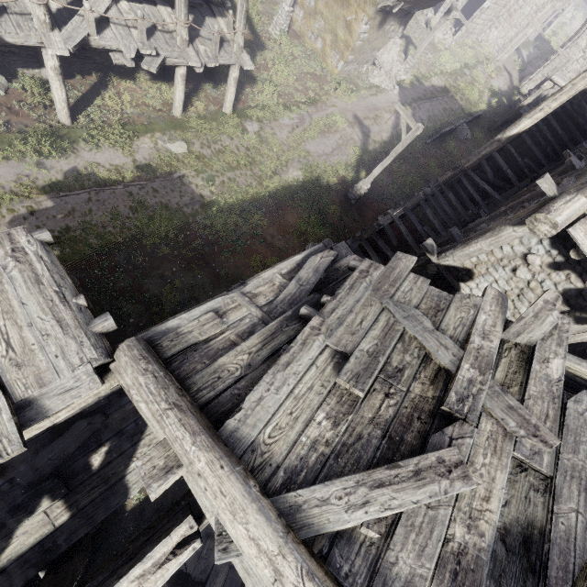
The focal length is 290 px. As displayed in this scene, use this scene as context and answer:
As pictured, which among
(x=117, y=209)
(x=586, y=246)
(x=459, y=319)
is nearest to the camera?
(x=459, y=319)

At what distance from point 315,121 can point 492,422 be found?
58.1 feet

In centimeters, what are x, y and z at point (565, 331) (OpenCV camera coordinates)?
(396, 55, 428)

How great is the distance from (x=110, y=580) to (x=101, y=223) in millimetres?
9566

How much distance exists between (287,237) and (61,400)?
10.7 metres

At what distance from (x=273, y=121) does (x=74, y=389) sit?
51.4ft

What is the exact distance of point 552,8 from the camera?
89.7 ft

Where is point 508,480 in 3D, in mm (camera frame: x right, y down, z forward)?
(2237, 1941, 3053)

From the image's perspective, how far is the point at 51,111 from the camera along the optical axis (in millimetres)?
10773

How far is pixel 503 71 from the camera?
101 feet

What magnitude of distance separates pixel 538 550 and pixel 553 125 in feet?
50.0

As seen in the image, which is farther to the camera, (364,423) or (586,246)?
(586,246)

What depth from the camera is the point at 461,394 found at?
3.56 m

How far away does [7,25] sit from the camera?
8.09 m

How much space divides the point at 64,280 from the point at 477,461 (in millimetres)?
5981

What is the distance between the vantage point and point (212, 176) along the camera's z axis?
1259 cm

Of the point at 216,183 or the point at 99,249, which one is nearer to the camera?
the point at 99,249

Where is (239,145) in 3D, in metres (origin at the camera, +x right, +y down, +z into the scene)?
(-2.55, -7.03, 13.93)

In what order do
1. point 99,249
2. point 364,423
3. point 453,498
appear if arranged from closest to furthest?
point 453,498, point 364,423, point 99,249

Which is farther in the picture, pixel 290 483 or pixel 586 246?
pixel 586 246

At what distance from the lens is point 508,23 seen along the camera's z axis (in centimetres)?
2939

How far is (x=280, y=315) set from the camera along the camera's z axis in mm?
5020

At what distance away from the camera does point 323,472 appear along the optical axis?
3.10 metres
